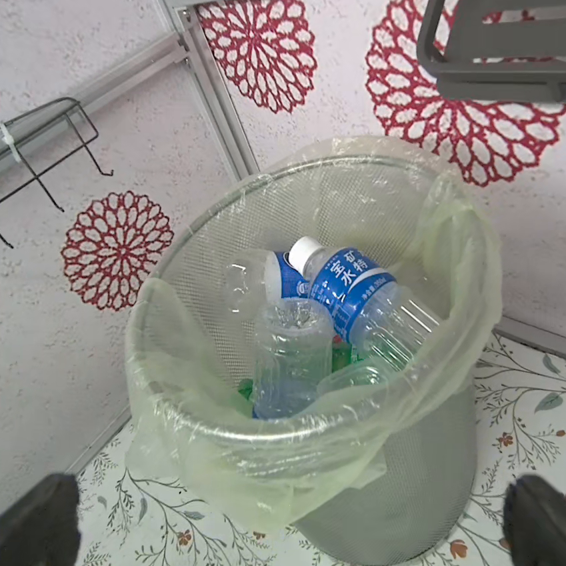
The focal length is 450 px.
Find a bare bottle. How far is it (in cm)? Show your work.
Pixel: (285, 354)
Edge pixels: (255, 357), (332, 361)
Apparent span = sqrt((332 - 255)**2 + (361 - 357)**2) = 77 px
Physical span ~ 6.0 cm
Distance = focal length * physical span / apparent span = 450 * 6.0 / 77 = 35.1 cm
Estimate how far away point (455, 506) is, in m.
0.416
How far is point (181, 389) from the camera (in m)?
0.291
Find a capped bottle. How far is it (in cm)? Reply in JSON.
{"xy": [357, 289], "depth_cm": 36.1}
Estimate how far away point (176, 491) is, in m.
0.552
